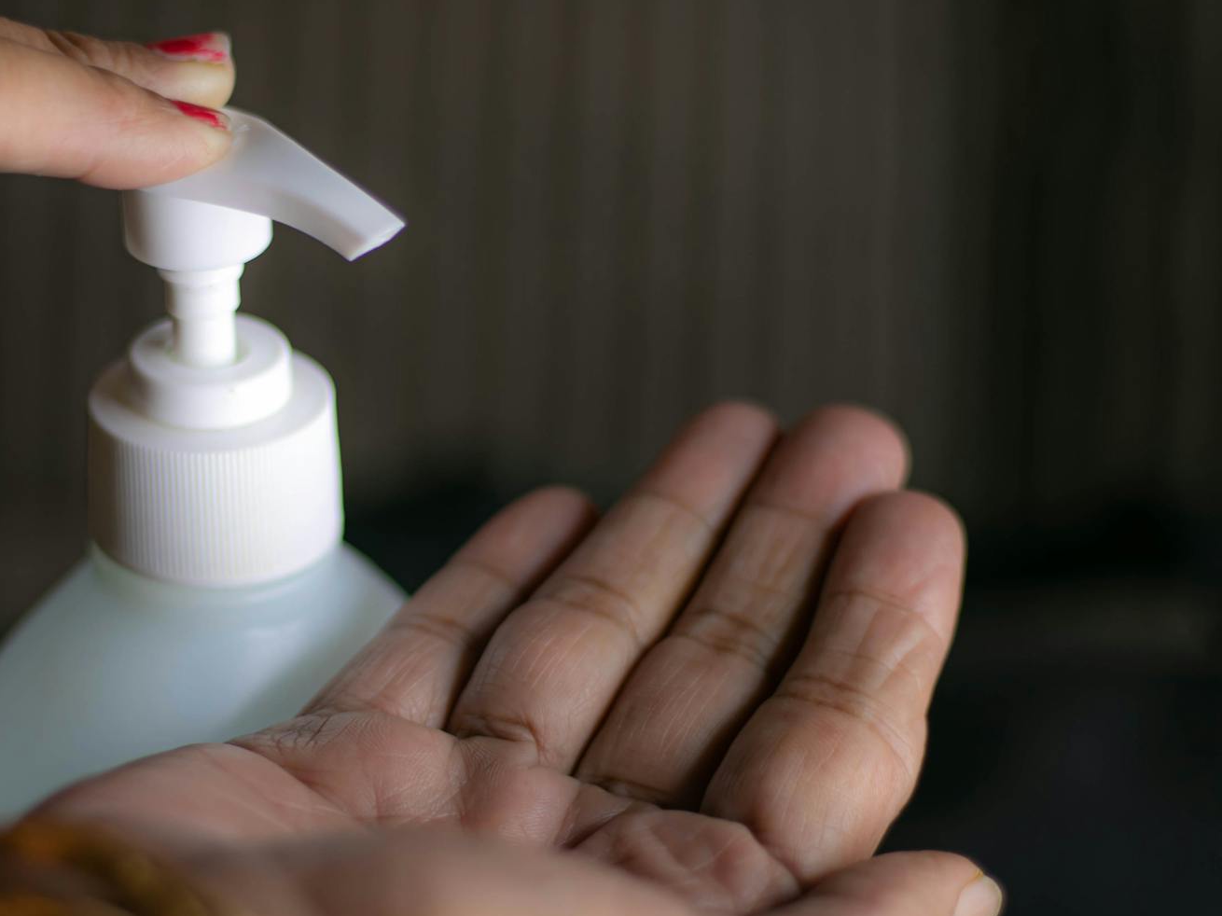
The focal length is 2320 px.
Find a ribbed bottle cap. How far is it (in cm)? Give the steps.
Location: (215, 484)
Edge pixels: (90, 484), (340, 482)
Size in the image = √((340 - 90)² + (484 - 482)²) = 250 px
Physical size ≈ 3.2 cm
Distance = focal length · physical size / size in the image = 2320 · 3.2 / 250 = 29.7 cm
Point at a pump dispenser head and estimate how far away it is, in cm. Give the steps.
Location: (223, 379)
Edge pixels: (194, 583), (262, 120)
Size in the image = √((262 - 194)² + (583 - 120)²) = 468 px
Physical size ≈ 5.9 cm
Distance = focal length · physical size / size in the image = 2320 · 5.9 / 468 = 29.2 cm
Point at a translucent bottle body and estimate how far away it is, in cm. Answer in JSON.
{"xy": [135, 683], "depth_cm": 29.8}
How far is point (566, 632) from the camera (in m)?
0.311
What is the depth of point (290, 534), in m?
0.298
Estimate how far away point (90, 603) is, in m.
0.310
